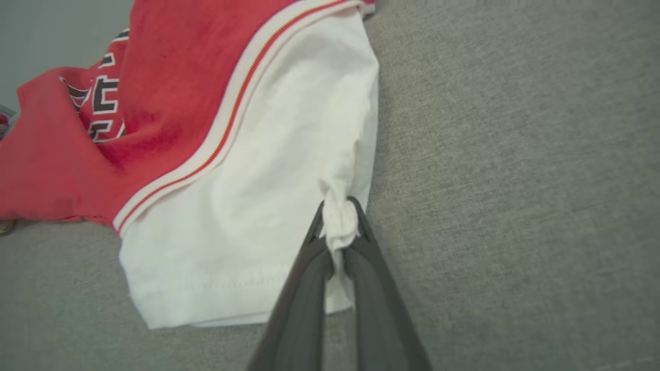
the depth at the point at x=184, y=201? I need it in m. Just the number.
0.120
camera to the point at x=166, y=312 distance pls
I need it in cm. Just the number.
10.1
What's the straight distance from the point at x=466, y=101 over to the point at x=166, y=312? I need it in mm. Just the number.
154
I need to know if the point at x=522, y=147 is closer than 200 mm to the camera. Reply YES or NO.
YES.
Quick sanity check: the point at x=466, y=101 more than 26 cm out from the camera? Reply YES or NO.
NO.
